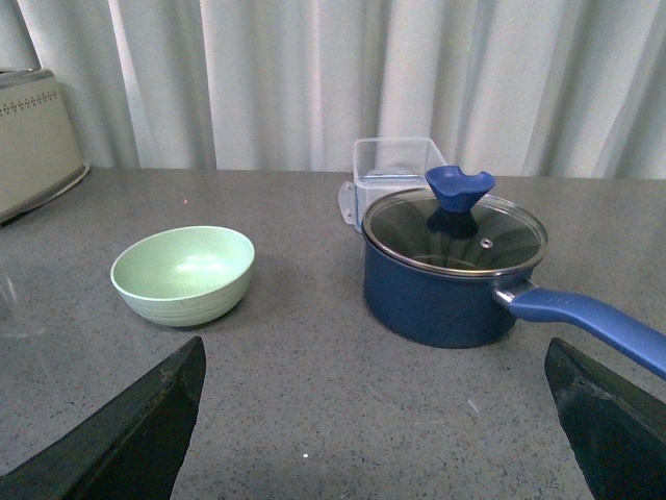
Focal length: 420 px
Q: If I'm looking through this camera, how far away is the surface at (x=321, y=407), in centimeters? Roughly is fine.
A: 32 centimeters.
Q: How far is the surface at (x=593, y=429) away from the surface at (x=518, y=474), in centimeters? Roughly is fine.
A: 23 centimeters.
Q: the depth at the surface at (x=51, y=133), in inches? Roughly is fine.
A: 25 inches.
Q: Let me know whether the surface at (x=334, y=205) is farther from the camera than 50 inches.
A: No.
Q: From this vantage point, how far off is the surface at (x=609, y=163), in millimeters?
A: 750 millimeters.
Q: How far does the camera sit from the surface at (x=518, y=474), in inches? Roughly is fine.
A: 11 inches.
